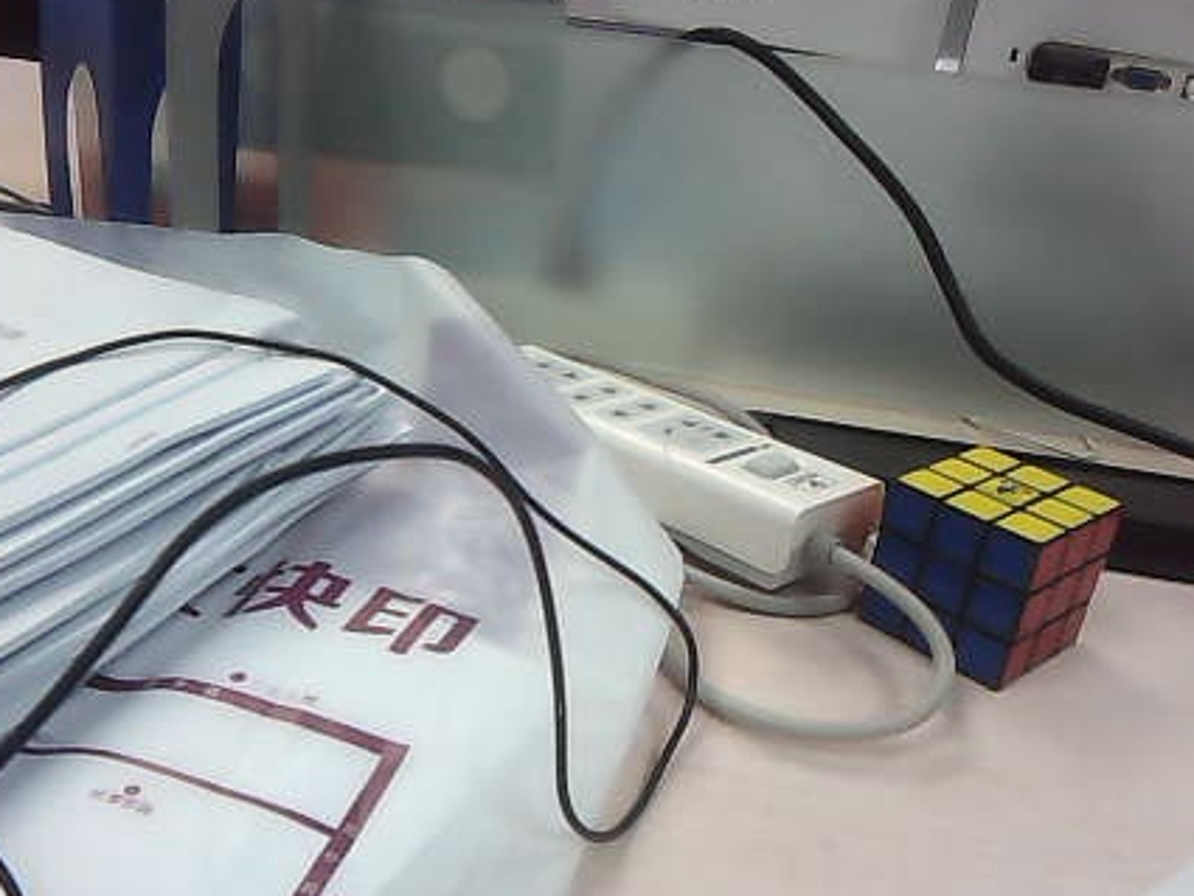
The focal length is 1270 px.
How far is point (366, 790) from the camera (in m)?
0.317
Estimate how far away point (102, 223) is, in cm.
52.5
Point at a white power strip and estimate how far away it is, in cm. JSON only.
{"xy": [762, 506], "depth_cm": 45.0}
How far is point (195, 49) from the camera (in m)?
0.523
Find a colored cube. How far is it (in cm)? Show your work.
Pixel: (998, 540)
Endpoints: (882, 525), (1086, 605)
Apparent size = sqrt((1086 - 882)^2 + (605 - 525)^2) = 219 px
Real size ≈ 7.7 cm
Depth = focal length * real size / apparent size = 1270 * 7.7 / 219 = 44.7 cm
